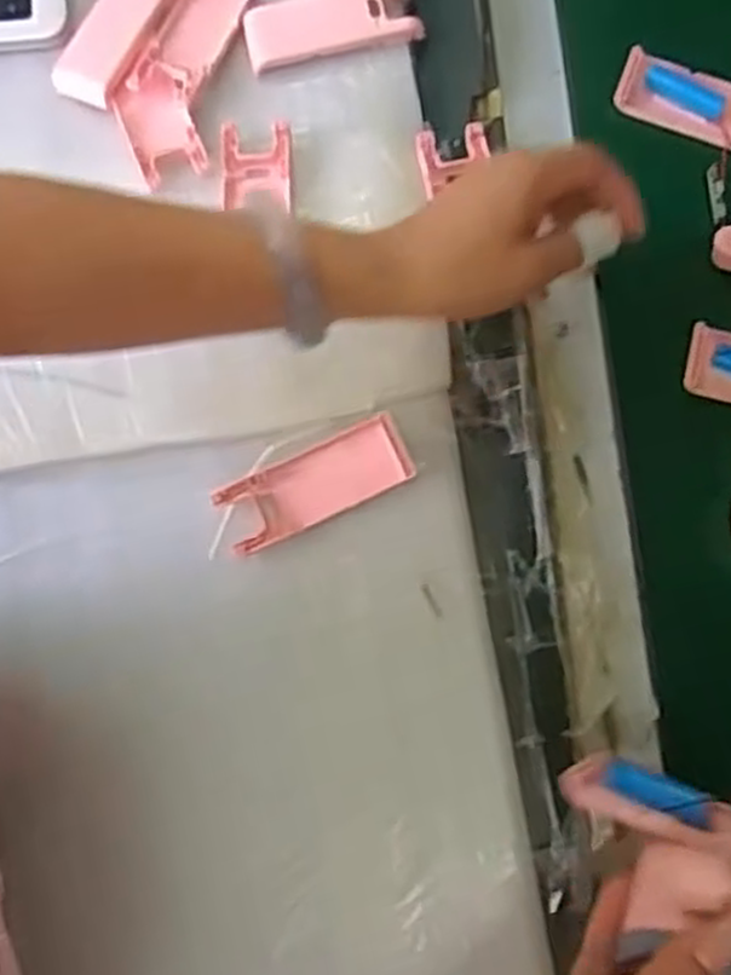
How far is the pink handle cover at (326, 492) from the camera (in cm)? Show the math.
Edges: (219, 531), (404, 444)
True span ≈ 10.9 cm
Apparent span = sqrt((404 - 219)^2 + (531 - 444)^2) = 204 px
Focal length ≈ 920 px
Depth = focal length * true span / apparent span = 920 * 10.9 / 204 = 49.2 cm
